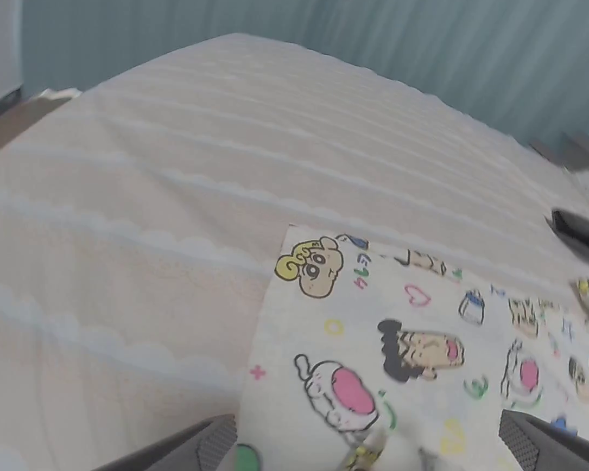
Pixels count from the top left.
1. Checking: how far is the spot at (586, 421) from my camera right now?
11.6 cm or so.
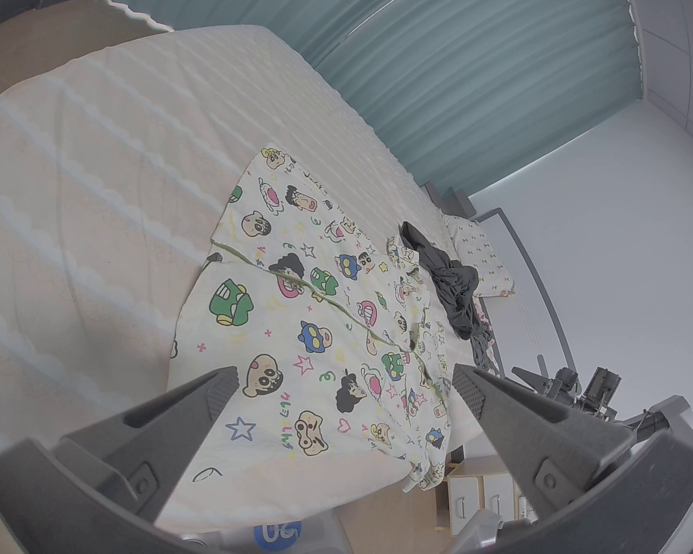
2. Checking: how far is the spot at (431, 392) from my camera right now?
44.3 cm or so.
